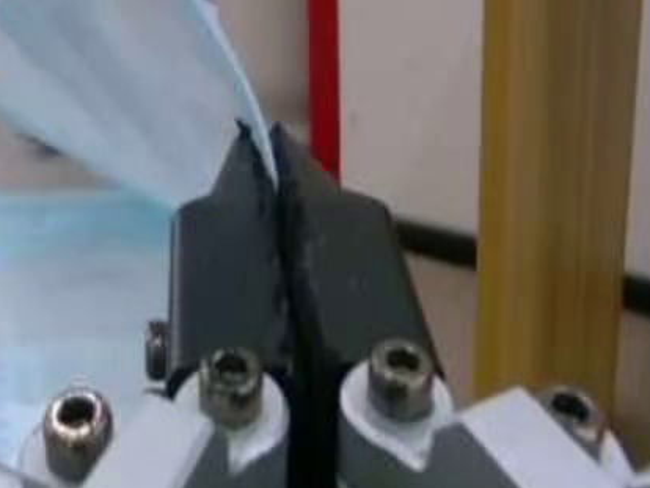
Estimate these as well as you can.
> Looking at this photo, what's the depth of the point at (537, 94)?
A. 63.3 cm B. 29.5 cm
A
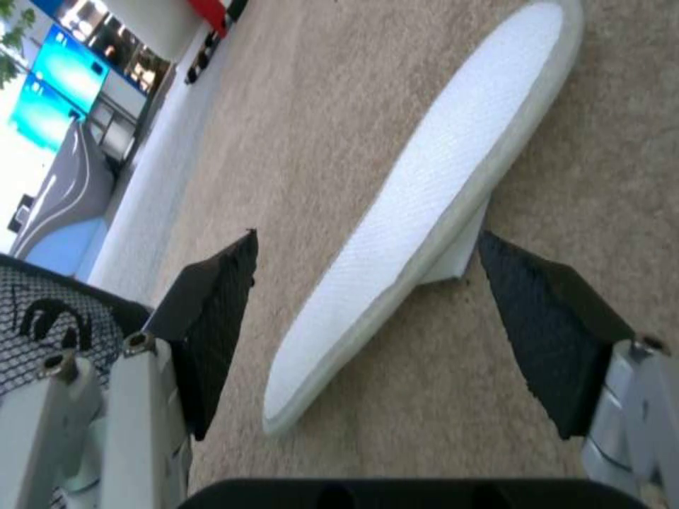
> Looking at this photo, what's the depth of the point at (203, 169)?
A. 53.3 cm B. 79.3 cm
B
